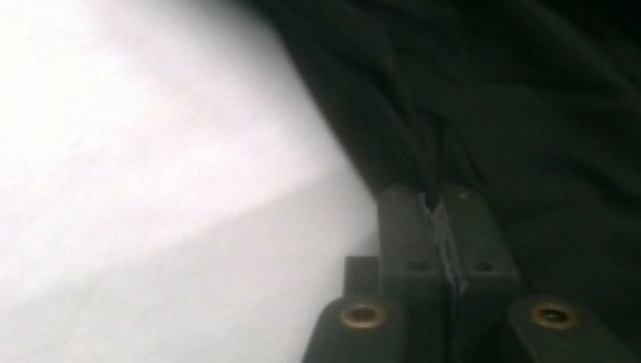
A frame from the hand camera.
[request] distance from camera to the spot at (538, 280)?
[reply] 113mm
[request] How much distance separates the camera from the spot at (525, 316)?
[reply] 65mm
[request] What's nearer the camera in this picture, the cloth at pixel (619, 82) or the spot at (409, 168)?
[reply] The spot at (409, 168)
